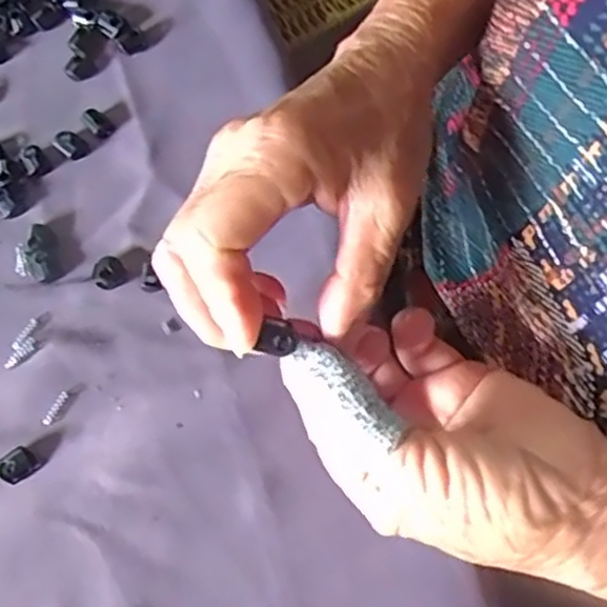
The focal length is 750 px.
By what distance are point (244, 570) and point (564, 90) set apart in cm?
22.1

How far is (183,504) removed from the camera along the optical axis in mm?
318

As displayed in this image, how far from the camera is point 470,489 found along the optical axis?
240mm

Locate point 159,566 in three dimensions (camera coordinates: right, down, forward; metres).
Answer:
(-0.060, 0.109, 0.313)

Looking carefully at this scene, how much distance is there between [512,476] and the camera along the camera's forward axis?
241 millimetres

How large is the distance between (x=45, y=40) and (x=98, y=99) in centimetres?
4.9

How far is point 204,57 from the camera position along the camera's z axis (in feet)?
1.295

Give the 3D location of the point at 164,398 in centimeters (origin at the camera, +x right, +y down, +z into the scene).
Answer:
(-6.1, 4.1, 32.8)

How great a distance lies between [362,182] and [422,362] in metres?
0.086

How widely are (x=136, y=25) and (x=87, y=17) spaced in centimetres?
2.7

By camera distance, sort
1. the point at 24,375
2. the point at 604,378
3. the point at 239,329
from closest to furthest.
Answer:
the point at 239,329 < the point at 604,378 < the point at 24,375

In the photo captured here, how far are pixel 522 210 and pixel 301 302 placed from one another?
11.1 centimetres

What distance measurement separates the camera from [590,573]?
241 millimetres

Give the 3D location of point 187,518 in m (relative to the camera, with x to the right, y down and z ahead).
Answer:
(-0.049, 0.090, 0.317)

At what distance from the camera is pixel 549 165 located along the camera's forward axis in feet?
0.880

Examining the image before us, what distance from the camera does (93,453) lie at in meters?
0.325

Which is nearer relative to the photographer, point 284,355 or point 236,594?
point 284,355

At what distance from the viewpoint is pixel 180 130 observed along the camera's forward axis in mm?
379

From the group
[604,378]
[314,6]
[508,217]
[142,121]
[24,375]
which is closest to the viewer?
[604,378]

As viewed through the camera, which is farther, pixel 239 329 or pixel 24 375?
pixel 24 375

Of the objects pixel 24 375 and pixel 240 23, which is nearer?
pixel 24 375

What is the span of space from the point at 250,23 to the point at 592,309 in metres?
0.240

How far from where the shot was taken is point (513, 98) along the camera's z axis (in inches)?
10.49
